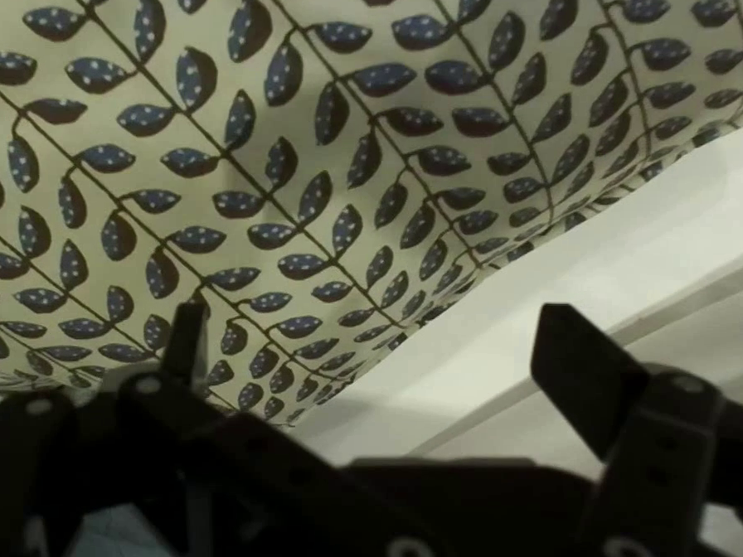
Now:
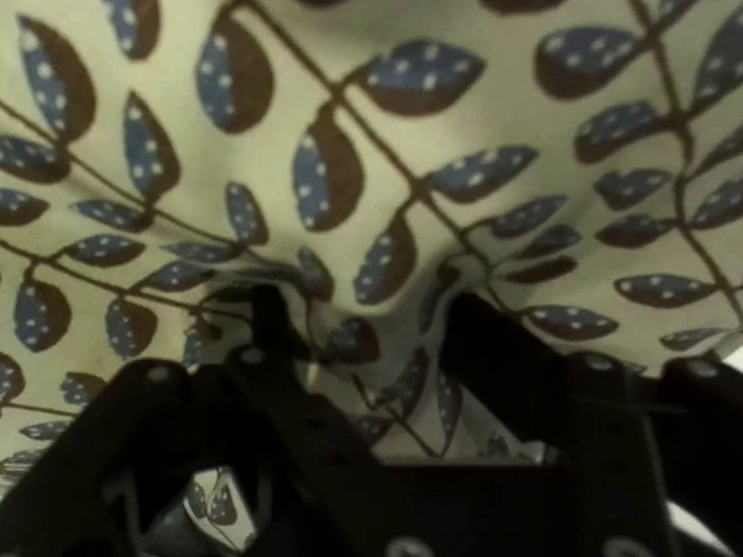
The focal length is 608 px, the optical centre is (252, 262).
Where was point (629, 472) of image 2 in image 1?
on the gripper
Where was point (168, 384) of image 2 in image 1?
on the gripper
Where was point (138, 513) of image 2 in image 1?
on the gripper
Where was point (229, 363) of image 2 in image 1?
on the gripper
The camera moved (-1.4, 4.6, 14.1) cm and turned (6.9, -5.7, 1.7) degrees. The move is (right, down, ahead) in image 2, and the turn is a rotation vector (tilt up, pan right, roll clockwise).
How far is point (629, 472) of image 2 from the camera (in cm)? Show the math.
Same point in image 1: it moves with the camera, so can't triangulate
Depth by eye ≈ 8.4 cm
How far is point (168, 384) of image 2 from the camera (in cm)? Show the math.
Same point in image 1: it moves with the camera, so can't triangulate
Depth by eye ≈ 11.3 cm
